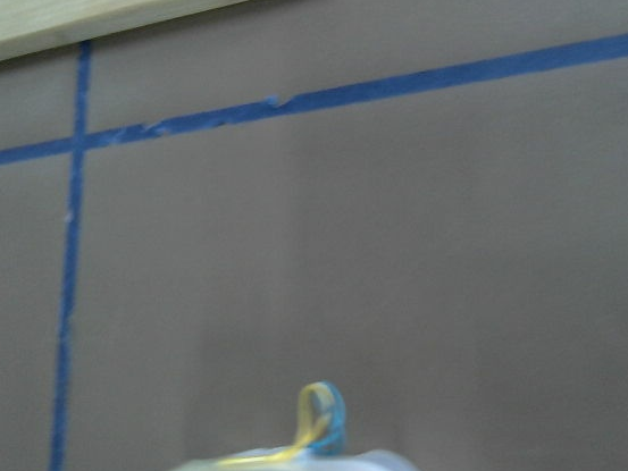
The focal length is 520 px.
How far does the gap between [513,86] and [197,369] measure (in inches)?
8.52

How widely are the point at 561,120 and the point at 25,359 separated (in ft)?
1.070

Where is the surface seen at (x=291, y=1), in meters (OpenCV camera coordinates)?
(-0.013, -0.131, 0.298)

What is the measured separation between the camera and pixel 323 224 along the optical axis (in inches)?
10.74

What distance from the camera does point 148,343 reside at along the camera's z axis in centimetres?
29.5

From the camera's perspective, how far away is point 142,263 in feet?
0.996

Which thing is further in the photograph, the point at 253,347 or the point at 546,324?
the point at 253,347

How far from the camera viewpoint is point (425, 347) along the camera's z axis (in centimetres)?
24.7

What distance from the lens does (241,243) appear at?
0.935 ft

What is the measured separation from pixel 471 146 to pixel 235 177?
127mm

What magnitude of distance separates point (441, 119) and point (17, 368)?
0.286 meters

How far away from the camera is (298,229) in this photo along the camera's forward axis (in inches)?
10.87

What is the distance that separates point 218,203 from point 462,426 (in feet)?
0.557

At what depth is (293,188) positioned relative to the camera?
28.0cm

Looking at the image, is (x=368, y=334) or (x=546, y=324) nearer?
(x=546, y=324)

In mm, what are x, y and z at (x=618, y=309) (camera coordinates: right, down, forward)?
(131, 32, 221)

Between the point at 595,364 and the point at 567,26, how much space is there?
0.515 ft

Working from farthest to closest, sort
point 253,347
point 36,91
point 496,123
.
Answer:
point 36,91
point 253,347
point 496,123

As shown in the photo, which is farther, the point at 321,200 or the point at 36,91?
the point at 36,91

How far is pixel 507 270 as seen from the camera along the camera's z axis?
239 millimetres

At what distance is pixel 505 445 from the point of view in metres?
0.228

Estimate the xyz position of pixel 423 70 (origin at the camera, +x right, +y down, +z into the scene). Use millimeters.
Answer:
(55, -84, 267)

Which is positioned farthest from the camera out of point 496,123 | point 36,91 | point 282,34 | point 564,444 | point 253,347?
point 36,91
